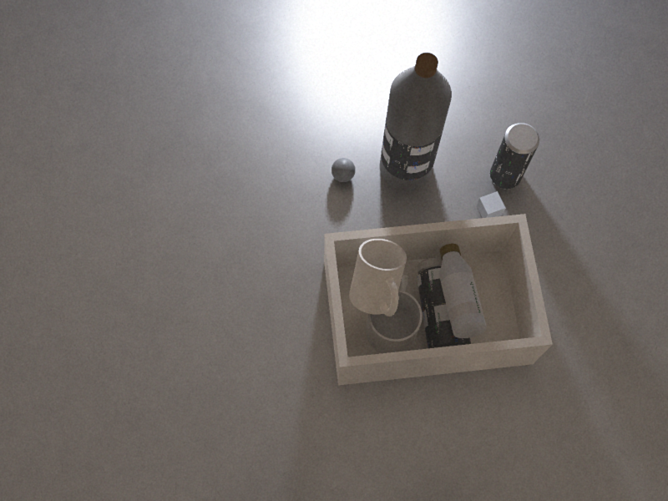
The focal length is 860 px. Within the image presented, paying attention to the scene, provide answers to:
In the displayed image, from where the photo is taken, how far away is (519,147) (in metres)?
1.292

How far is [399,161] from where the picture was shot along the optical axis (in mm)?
1323

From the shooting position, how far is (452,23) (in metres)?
1.530

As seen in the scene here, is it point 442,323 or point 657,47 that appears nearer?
point 442,323

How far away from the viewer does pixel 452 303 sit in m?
1.222

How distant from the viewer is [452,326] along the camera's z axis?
3.995ft

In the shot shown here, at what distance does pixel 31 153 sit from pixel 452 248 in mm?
717

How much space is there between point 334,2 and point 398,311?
59.3 centimetres

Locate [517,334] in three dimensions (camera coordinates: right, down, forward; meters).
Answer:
(0.284, 0.130, 1.323)

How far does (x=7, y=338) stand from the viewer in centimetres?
131.4

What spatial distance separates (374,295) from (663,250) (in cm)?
51.5

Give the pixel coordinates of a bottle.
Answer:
(414, 123)

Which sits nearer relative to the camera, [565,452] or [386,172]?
[565,452]

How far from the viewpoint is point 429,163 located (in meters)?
1.342

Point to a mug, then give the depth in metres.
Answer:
(376,281), 1.174 metres

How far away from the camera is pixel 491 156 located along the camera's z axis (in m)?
1.436

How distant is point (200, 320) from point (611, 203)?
0.694 m

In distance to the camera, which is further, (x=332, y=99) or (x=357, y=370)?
(x=332, y=99)

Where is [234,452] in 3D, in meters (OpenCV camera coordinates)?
(-0.147, 0.296, 1.257)
